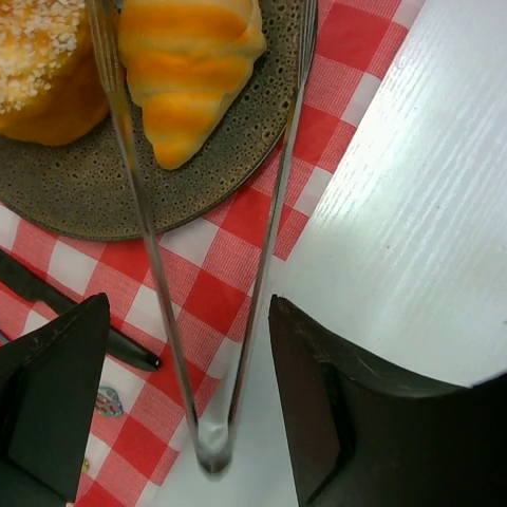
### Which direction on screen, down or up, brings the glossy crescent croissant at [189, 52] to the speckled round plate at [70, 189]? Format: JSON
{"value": "down"}

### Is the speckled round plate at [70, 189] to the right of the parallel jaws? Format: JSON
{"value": false}

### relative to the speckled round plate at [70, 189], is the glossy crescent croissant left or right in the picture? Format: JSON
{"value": "right"}

